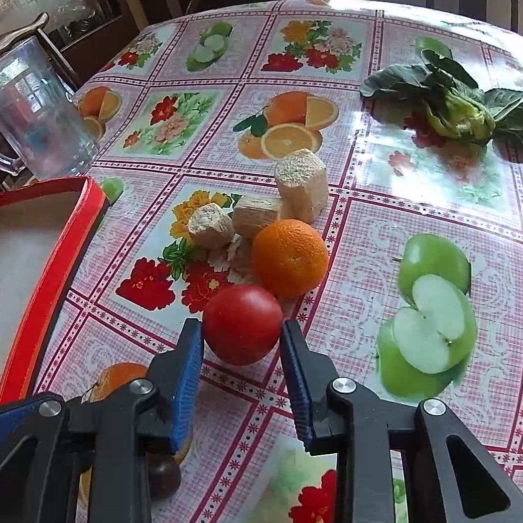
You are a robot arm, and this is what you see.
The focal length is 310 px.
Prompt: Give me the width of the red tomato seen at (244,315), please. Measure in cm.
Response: approximately 3.2 centimeters

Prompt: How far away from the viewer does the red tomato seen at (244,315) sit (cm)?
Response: approximately 11.3 centimeters

